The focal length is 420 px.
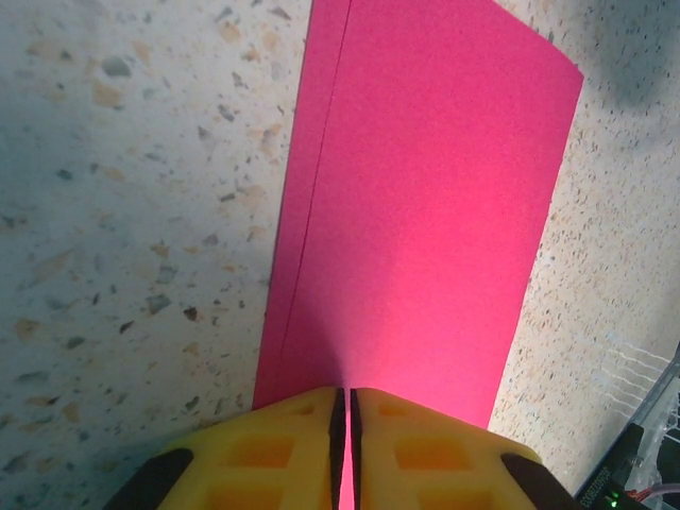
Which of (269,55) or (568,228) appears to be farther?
(568,228)

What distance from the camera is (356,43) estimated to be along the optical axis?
0.07 metres

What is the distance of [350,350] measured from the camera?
0.301ft

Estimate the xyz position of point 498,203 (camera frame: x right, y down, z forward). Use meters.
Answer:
(0.044, -0.014, 0.115)

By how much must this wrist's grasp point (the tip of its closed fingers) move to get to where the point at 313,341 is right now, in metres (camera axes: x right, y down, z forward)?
(-0.007, -0.017, -0.009)

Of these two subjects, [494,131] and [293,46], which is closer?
[293,46]

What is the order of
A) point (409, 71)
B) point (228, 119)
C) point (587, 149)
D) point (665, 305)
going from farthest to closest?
point (665, 305) → point (587, 149) → point (409, 71) → point (228, 119)

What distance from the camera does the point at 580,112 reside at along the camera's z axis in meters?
0.13

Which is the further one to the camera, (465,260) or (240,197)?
(465,260)

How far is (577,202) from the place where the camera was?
0.504 feet

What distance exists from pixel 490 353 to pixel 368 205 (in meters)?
0.08

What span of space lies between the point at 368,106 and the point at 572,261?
0.13 m

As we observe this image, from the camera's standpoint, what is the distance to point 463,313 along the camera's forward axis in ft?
0.39

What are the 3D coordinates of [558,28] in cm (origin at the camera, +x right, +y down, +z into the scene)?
(6.0, -6.2, 11.1)

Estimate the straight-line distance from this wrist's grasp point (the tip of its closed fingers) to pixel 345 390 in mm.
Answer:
3

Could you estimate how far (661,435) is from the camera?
0.52 metres

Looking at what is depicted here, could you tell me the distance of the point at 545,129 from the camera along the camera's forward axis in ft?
0.40

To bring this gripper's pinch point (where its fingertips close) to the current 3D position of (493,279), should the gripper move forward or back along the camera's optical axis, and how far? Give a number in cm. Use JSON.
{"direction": "forward", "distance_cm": 3.2}

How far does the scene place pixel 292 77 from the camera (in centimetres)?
6.5

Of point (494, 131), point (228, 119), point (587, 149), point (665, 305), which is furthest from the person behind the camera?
point (665, 305)

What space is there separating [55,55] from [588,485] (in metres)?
0.40

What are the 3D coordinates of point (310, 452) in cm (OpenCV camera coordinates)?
(-0.4, 3.0, 6.2)

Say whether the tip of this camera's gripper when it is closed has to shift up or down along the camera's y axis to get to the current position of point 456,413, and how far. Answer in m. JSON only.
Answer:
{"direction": "down", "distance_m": 0.018}

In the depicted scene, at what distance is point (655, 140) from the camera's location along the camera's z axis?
194 mm
